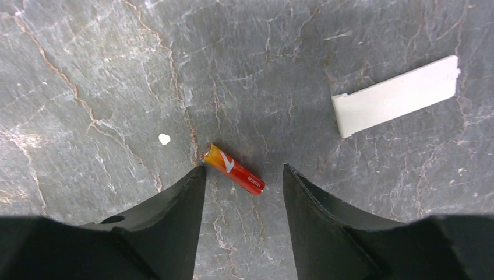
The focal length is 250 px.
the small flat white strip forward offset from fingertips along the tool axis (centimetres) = 1.9
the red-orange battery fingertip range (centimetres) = 0.7
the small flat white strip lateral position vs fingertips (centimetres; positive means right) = +8.0
